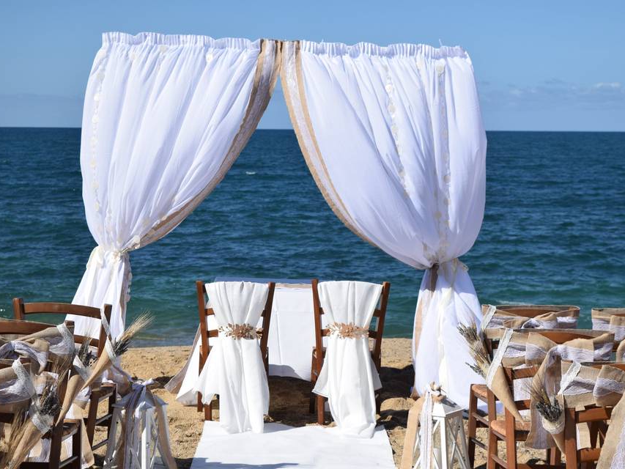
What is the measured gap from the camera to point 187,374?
534 cm

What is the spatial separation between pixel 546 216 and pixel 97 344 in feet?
67.0

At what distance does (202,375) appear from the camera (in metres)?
4.98

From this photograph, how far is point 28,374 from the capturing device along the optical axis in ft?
9.22

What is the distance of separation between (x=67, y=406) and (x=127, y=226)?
2.22 metres

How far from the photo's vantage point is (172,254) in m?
17.1

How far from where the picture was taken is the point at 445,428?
3.89 meters

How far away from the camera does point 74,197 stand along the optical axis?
25960 millimetres

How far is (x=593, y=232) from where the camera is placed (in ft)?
67.4

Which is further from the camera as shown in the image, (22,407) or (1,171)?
(1,171)

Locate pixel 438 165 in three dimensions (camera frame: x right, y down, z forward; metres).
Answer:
(0.82, -0.45, 5.30)

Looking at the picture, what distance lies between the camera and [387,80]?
5.34 meters

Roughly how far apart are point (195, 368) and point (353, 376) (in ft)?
3.60

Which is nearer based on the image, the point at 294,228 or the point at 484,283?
the point at 484,283

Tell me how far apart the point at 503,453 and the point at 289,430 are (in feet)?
4.15

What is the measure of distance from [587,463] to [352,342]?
1.67 meters

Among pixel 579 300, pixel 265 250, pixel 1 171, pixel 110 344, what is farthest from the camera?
pixel 1 171

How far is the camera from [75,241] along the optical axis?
18.5 metres

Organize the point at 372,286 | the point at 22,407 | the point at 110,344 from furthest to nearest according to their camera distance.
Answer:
the point at 372,286 → the point at 110,344 → the point at 22,407

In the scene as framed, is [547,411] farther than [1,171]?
No

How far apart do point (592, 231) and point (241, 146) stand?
17.1 m

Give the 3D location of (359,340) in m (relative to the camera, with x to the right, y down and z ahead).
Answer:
(0.28, 0.64, 4.88)

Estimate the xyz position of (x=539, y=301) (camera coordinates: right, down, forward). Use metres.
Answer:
(3.62, 1.07, 12.95)
